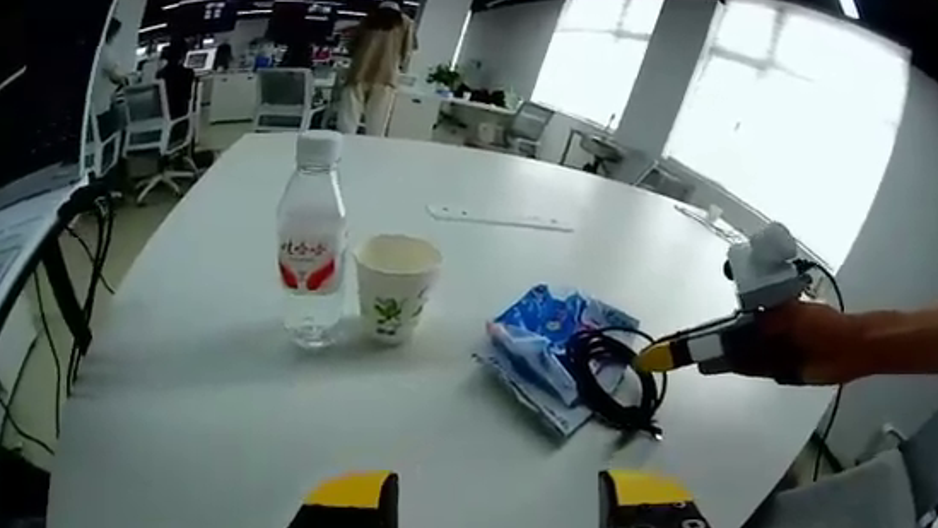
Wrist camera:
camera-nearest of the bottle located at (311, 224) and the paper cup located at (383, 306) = bottle
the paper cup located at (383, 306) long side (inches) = 4
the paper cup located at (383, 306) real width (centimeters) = 6
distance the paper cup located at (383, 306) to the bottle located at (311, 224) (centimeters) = 9
